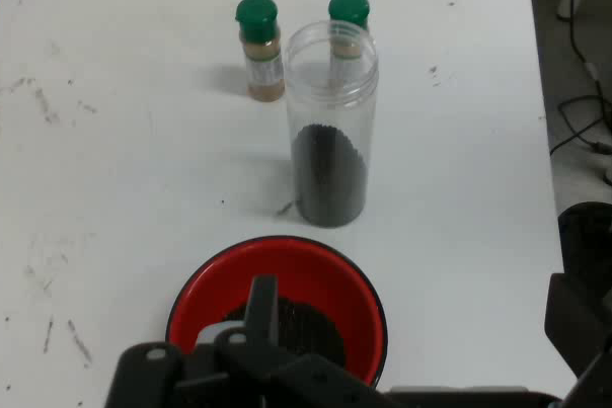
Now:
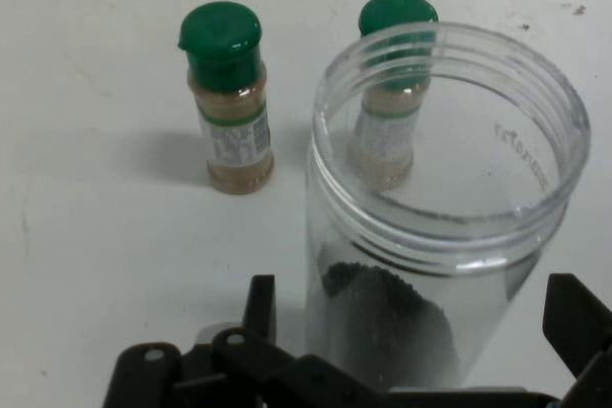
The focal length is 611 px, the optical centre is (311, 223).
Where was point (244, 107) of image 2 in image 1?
[268, 51]
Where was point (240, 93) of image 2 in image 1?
[266, 44]
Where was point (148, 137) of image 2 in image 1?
[215, 68]
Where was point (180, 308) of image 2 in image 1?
[232, 159]
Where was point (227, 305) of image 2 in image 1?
[256, 159]
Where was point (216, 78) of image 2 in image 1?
[254, 35]
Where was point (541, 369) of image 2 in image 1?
[416, 194]
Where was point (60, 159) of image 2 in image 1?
[165, 79]
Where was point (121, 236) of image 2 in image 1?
[200, 122]
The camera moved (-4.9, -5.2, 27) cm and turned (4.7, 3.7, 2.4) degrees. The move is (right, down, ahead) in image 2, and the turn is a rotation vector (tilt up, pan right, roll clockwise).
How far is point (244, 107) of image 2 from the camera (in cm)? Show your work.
Match in image 1: (268, 51)
Lens distortion: small
Corrected for the turn = (268, 51) rotated by (-4.7, -3.7, -2.4) degrees = (223, 106)
Shift in x = 223 - 244 = -21 px
Pixels from centre = 223 - 311 = -88 px
Depth = (focal length × move right - pixels from centre × move ahead) / shift = (611 × (-4.9) - (-88) × 27) / (-21) = (-2993.9 - (-2376)) / (-21) = -617.9 / (-21) = 29.4 cm
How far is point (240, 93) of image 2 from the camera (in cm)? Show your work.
Match in image 1: (266, 44)
Lens distortion: small
Corrected for the turn = (266, 44) rotated by (-4.7, -3.7, -2.4) degrees = (221, 99)
Shift in x = 221 - 240 = -19 px
Pixels from centre = 221 - 311 = -90 px
Depth = (focal length × move right - pixels from centre × move ahead) / shift = (611 × (-4.9) - (-90) × 27) / (-19) = (-2993.9 - (-2430)) / (-19) = -563.9 / (-19) = 29.7 cm
